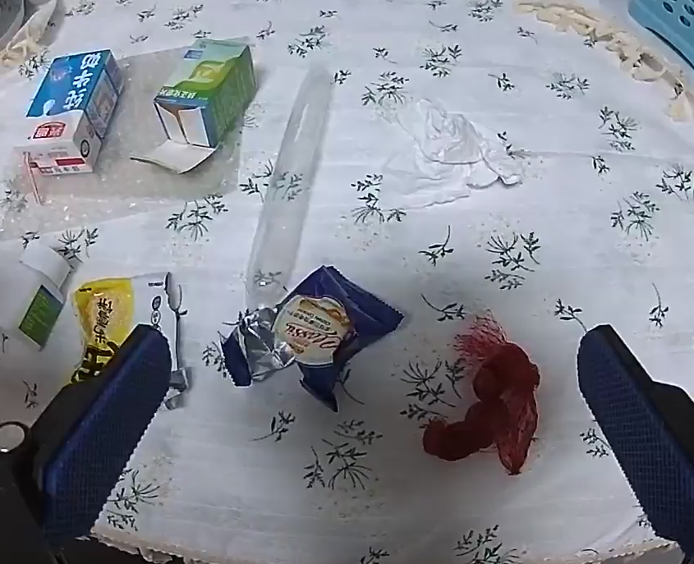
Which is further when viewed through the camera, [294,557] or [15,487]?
[294,557]

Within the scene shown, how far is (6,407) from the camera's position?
0.294 meters

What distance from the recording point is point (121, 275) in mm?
335

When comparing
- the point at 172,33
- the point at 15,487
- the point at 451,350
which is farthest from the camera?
the point at 172,33

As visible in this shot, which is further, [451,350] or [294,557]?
[451,350]

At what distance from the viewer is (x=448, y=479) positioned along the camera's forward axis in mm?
264

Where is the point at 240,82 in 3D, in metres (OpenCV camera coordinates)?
(-0.085, -0.153, 0.368)

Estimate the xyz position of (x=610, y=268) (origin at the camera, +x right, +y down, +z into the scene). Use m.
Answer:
(0.176, -0.004, 0.309)

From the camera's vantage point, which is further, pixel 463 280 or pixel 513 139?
pixel 513 139

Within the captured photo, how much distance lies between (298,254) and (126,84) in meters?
0.255

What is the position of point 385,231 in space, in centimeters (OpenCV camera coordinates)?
(2.6, -3.4, 33.6)

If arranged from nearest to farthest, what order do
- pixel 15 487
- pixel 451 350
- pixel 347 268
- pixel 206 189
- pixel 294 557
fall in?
pixel 15 487, pixel 294 557, pixel 451 350, pixel 347 268, pixel 206 189

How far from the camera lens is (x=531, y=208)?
334 mm

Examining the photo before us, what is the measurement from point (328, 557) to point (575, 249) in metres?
0.247

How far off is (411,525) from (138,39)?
0.500 m

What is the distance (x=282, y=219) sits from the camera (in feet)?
1.133

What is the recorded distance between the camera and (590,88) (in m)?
0.381

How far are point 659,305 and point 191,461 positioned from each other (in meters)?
0.311

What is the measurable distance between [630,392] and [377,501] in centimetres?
20.6

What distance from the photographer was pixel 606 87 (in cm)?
38.0

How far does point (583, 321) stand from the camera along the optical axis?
0.296 m

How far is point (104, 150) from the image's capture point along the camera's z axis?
0.386 metres

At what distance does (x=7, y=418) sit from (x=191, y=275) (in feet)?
0.579
